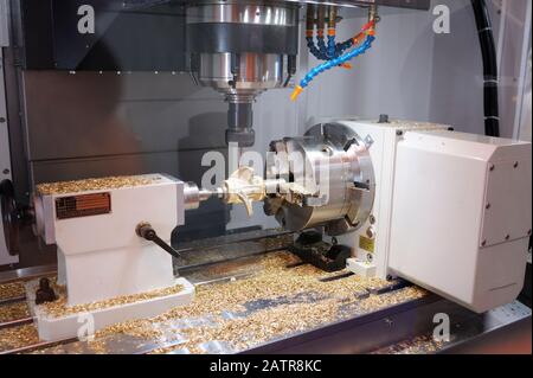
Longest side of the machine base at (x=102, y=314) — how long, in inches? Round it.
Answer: 10 inches
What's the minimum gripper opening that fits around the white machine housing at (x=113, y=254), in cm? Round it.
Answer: 27 centimeters
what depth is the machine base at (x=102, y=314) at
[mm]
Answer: 1210 millimeters
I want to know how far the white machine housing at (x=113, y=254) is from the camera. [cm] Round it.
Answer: 123 centimeters
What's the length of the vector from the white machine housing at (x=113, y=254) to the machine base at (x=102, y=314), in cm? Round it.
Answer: 10 centimeters
